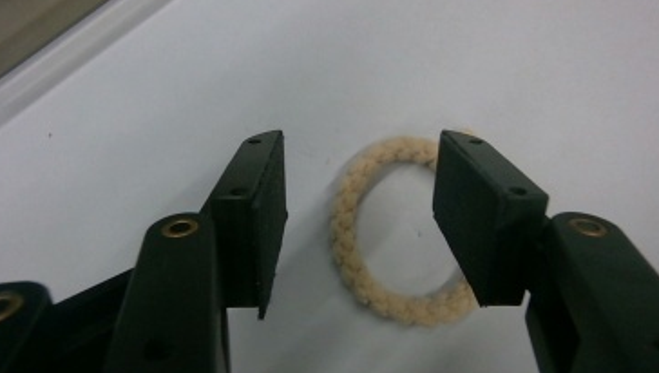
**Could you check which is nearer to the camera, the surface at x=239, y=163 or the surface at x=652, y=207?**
The surface at x=239, y=163.

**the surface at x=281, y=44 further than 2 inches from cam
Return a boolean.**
True

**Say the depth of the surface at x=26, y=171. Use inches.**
5.3 inches.

